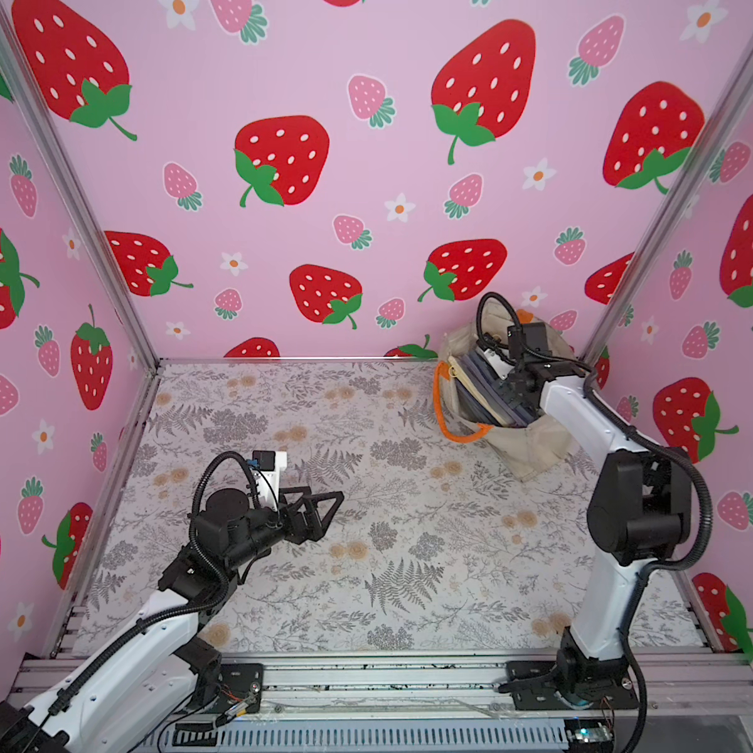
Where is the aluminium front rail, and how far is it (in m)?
(682, 704), 0.745 m
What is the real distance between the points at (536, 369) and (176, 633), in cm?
61.7
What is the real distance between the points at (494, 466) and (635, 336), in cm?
45.5
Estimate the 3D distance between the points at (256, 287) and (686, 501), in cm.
92.5
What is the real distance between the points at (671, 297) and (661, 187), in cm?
22.1
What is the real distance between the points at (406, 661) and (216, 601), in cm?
39.4
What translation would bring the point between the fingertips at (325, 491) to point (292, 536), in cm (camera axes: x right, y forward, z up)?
-4.6, -8.0, -5.3
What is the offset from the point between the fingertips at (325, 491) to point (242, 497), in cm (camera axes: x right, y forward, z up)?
-10.6, -14.9, 2.0
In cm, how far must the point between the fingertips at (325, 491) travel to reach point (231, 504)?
19.9
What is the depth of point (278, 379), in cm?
120.5
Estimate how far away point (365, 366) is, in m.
1.232
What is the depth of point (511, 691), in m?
0.747
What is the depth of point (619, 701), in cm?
73.9
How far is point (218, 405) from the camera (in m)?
1.150
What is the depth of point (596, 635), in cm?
62.8
